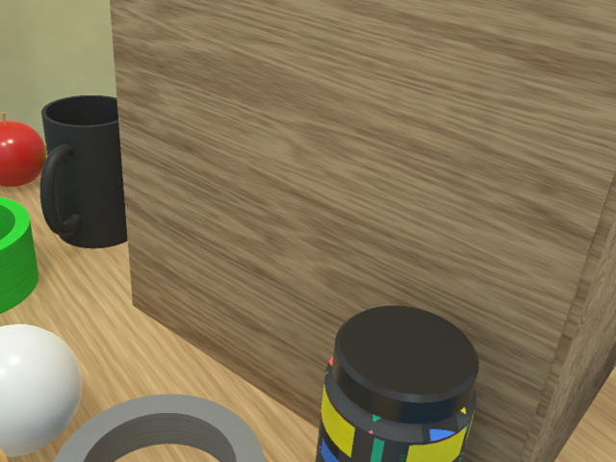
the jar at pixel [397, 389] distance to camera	9.8 in
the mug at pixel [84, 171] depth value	19.8 in
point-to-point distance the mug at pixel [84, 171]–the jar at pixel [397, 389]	13.4 in
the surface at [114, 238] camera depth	21.3 in
